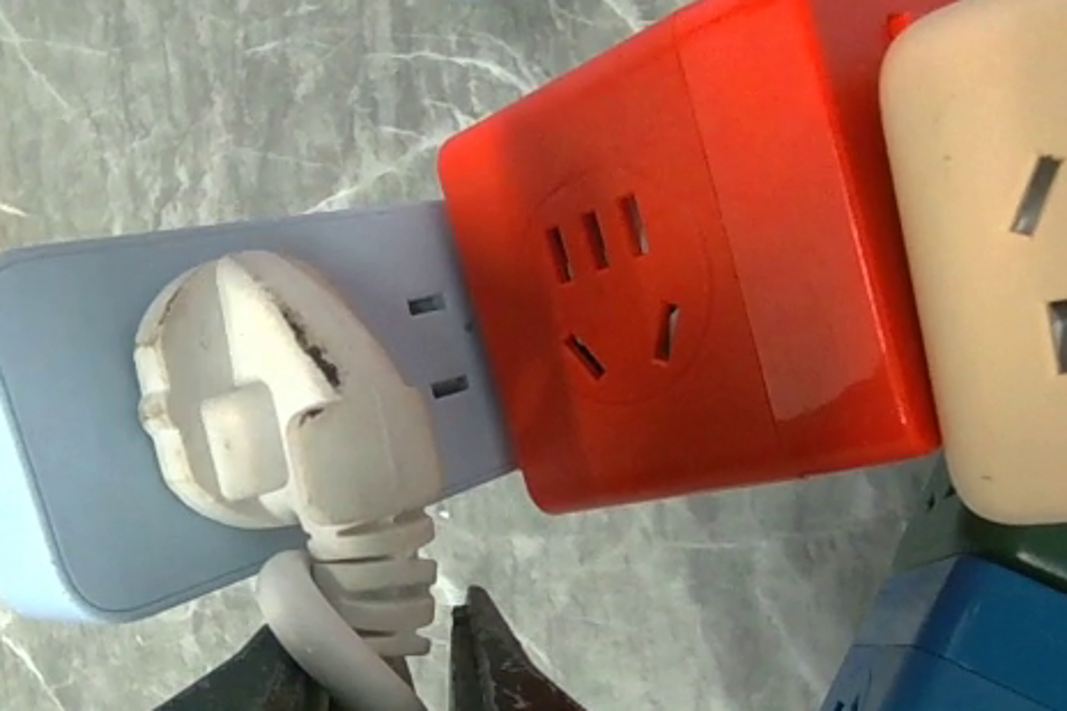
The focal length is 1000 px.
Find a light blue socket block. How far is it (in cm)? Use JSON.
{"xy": [97, 548], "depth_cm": 11.3}
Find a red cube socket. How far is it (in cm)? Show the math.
Pixel: (672, 215)
Edge pixels: (686, 7), (759, 482)
Size in pixels = sqrt((759 - 686)**2 + (482 - 7)**2) = 481 px
True size ~ 5.7 cm
Distance = focal length * true size / size in pixels = 1000 * 5.7 / 481 = 11.9 cm
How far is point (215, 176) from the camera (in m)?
0.375
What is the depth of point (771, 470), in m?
0.123
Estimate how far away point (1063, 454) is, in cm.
10.1
